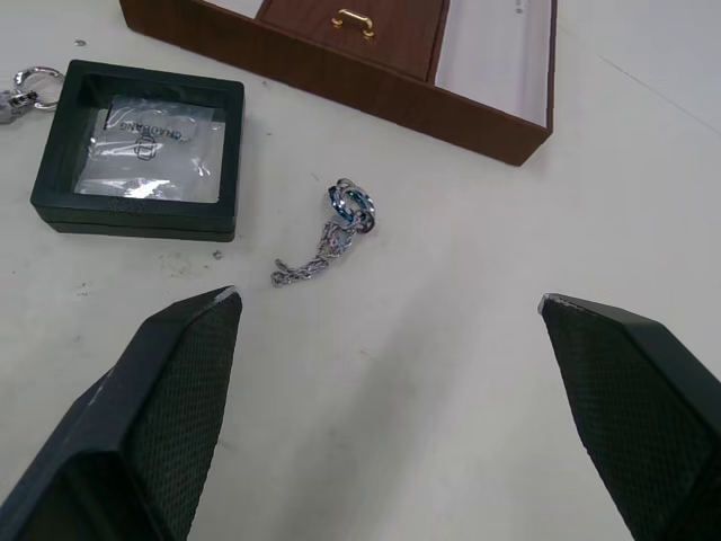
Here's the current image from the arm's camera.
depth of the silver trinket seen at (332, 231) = 18.6cm.
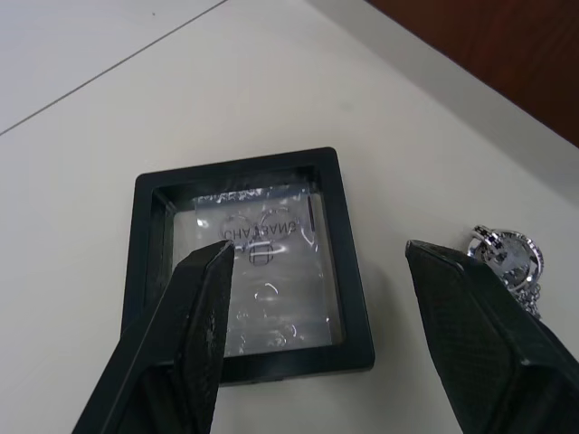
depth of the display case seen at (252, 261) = 11.6cm.
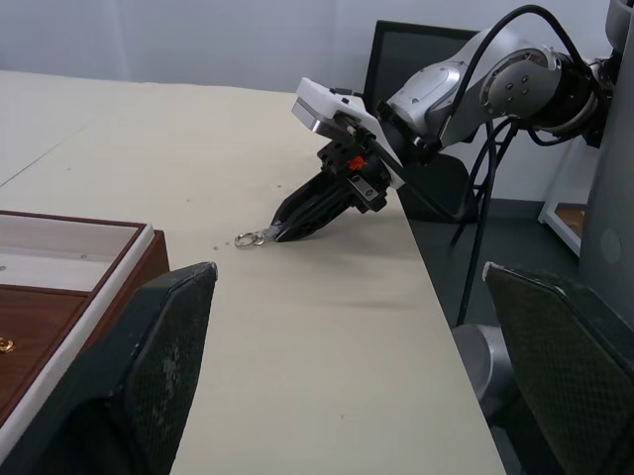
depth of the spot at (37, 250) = 24.8cm.
